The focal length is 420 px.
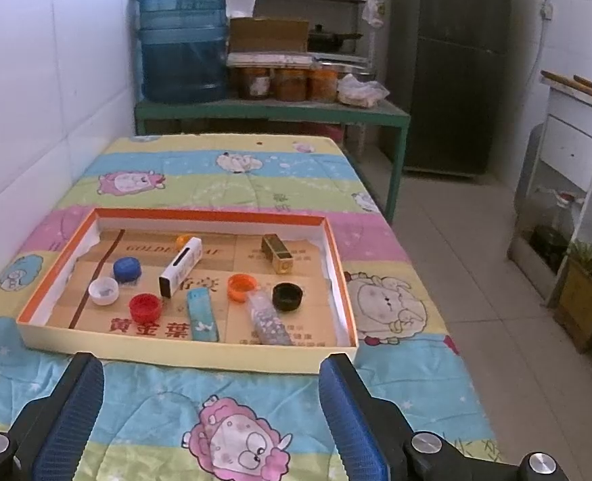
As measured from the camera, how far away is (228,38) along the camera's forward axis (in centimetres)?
115.4

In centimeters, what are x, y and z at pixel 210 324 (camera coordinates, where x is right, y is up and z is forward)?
(-7.5, -7.5, 36.1)

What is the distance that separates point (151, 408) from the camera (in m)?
0.29

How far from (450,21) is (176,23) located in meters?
1.49

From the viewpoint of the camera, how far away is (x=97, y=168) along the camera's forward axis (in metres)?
0.69

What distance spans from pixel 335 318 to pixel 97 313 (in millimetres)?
234

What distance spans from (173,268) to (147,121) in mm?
887

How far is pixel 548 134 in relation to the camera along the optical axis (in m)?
1.30

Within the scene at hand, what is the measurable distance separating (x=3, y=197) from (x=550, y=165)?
62.83 inches

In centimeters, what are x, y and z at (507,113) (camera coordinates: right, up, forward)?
(128.8, 73.8, 218.9)

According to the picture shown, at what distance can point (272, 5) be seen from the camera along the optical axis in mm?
2091

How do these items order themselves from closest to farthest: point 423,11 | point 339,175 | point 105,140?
1. point 339,175
2. point 105,140
3. point 423,11

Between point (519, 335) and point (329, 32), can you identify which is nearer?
point (519, 335)

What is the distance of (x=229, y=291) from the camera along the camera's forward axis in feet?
1.34

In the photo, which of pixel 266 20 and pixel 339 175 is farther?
pixel 266 20

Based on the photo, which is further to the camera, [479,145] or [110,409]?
[479,145]

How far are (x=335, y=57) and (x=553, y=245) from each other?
1358 mm

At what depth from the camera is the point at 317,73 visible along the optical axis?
119.1 centimetres

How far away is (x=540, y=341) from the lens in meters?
1.18

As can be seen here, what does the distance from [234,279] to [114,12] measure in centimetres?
79.2

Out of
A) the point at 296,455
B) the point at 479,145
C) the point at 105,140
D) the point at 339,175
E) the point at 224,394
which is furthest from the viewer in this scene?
the point at 479,145

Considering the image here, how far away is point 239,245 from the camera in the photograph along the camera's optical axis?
0.50 meters

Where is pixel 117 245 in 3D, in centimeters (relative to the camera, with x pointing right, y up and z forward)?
(-21.5, -0.6, 47.3)
